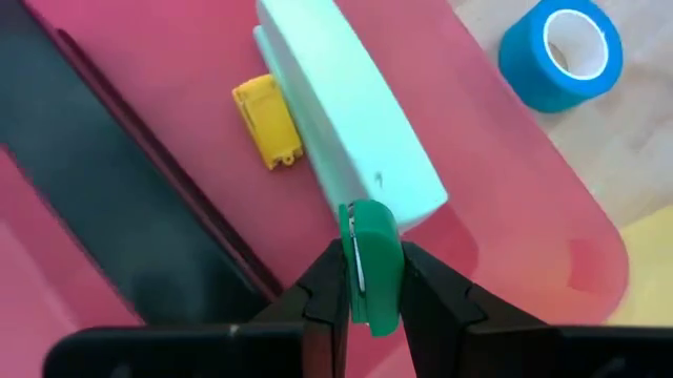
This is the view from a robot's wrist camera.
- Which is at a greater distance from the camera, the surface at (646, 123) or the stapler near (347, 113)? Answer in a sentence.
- The surface at (646, 123) is the farther one.
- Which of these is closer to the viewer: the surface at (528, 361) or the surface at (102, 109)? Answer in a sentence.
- The surface at (528, 361) sits closer.
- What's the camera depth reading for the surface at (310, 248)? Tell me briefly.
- Roughly 16.0 cm.
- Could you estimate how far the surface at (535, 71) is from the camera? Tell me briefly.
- About 18.2 cm from the camera.
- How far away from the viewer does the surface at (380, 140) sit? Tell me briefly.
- About 12.0 cm from the camera.
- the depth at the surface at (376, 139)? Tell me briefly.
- About 12.0 cm from the camera.
